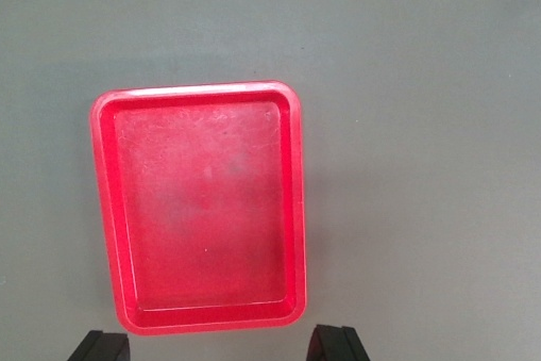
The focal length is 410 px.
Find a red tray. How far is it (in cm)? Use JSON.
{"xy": [199, 162], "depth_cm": 55.3}
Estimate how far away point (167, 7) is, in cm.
51.0
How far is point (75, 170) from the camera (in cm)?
55.2
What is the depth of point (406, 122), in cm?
55.1
